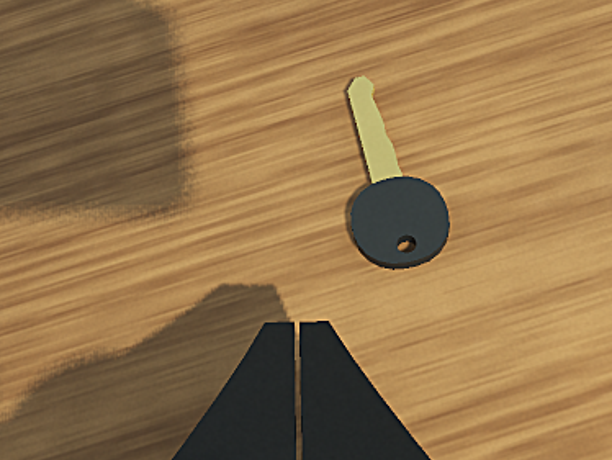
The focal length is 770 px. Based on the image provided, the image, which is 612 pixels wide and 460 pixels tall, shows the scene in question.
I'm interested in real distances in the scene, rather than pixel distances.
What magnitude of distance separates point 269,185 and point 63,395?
0.201 ft

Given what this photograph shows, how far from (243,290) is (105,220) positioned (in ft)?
0.122

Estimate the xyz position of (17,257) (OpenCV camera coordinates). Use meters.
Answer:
(-0.064, 0.006, 0.171)

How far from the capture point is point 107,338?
0.522 ft

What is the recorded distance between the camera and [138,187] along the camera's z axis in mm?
175

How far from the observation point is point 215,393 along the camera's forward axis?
150mm

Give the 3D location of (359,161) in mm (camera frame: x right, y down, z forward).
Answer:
(12, -15, 170)

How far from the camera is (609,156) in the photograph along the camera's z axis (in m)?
0.162

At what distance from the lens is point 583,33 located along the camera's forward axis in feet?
0.583

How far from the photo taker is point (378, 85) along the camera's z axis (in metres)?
0.179

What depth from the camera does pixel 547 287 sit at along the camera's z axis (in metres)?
0.151

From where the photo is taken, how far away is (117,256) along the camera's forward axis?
16.8cm

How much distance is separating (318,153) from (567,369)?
0.229 ft
